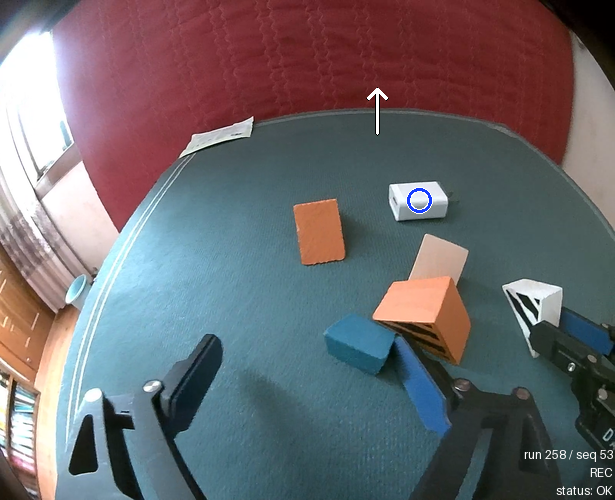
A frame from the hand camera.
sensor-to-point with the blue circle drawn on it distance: 189 millimeters
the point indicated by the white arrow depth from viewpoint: 446 millimeters
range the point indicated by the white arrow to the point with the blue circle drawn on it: 456 millimeters
